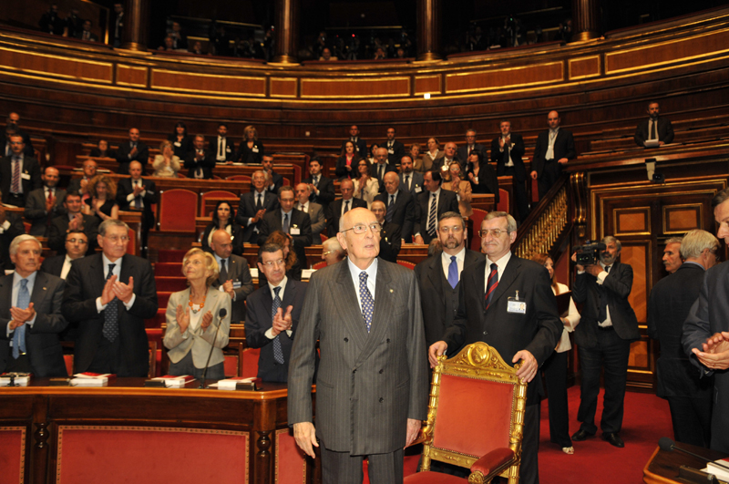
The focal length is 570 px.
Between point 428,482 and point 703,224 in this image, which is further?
point 703,224

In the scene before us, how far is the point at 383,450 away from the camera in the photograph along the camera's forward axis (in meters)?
1.99

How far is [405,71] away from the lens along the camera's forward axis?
11.0 metres

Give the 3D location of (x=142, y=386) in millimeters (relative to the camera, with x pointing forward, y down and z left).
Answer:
(2775, 700, 1071)

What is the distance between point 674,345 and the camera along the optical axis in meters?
3.50

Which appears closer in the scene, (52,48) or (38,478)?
(38,478)

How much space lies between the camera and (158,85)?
10875 mm

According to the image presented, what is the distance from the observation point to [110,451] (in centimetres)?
271

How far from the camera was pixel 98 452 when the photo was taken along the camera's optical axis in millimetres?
2705

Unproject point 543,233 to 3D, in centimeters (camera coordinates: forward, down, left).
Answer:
(595, -8, -185)

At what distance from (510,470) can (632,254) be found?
4.59 m

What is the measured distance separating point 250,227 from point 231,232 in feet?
0.97

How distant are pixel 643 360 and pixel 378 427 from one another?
4804mm

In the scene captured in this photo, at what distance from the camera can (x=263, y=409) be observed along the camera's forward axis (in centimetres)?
262

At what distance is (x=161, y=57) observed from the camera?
10914 millimetres

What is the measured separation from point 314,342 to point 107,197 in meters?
4.84

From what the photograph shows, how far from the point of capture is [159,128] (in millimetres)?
10789

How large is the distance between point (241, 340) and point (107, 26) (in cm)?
1229

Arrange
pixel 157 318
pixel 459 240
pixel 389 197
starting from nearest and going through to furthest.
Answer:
pixel 459 240, pixel 157 318, pixel 389 197

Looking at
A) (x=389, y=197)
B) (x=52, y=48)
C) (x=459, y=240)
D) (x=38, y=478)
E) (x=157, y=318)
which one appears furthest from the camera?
(x=52, y=48)

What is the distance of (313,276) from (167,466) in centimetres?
126

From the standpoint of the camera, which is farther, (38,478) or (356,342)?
(38,478)

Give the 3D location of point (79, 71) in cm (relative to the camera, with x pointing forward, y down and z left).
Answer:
(1038, -308, 514)
